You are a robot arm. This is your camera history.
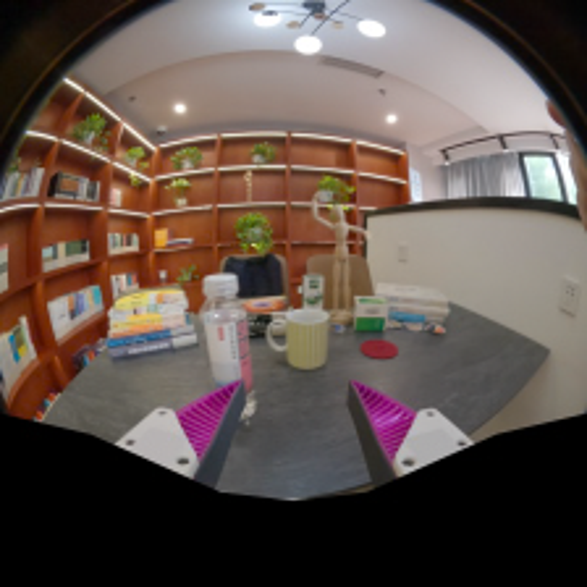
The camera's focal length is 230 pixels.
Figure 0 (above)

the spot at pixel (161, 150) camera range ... 199cm
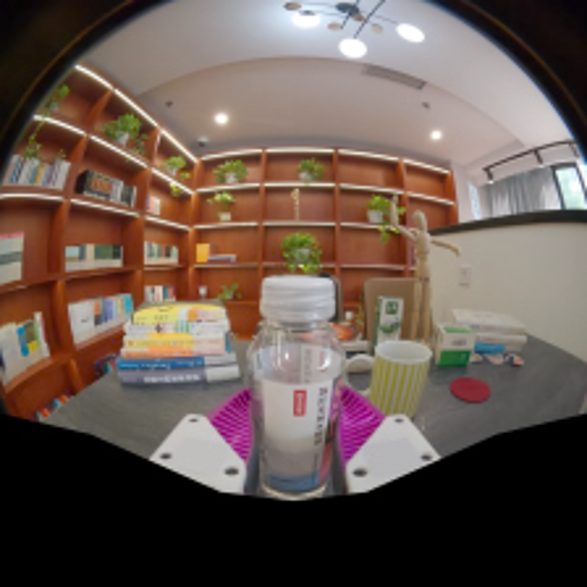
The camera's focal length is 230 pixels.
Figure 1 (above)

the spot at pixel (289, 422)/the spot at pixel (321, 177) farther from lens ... the spot at pixel (321, 177)
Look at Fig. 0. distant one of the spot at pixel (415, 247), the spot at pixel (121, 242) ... the spot at pixel (121, 242)
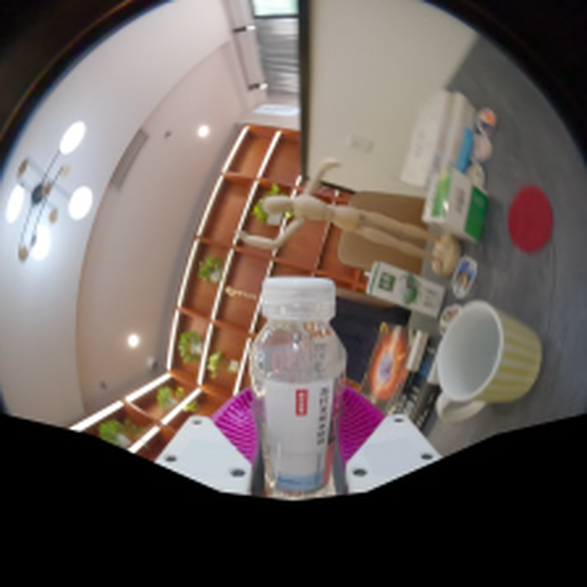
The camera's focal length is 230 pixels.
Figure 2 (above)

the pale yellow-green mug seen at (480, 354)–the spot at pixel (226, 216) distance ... 254cm
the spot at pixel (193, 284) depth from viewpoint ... 237cm
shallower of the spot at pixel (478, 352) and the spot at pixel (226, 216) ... the spot at pixel (478, 352)
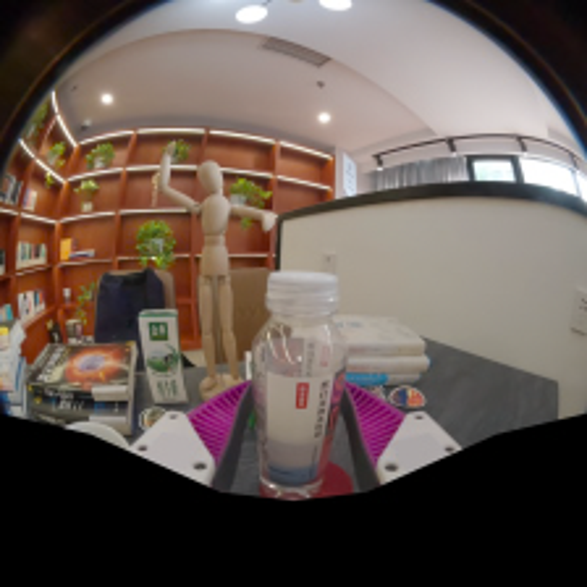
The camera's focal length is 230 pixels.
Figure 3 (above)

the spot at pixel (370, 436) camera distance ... 8cm
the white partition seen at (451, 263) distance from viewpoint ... 51cm
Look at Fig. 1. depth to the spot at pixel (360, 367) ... 38cm
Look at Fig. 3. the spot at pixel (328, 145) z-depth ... 233cm
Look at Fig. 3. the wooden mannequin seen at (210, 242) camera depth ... 27cm
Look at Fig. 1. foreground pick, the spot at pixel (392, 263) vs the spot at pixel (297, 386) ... the spot at pixel (297, 386)
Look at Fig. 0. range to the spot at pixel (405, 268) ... 113cm
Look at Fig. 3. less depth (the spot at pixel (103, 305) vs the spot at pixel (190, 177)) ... the spot at pixel (103, 305)
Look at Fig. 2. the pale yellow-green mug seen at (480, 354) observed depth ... 15cm
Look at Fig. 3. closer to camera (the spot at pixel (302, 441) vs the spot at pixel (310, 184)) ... the spot at pixel (302, 441)
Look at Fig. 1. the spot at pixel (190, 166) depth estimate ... 224cm
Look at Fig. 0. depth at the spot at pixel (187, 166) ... 206cm
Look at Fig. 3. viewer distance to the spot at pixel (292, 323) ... 10cm
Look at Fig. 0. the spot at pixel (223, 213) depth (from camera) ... 240cm
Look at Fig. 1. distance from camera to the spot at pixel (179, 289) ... 246cm
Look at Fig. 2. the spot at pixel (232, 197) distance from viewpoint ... 234cm
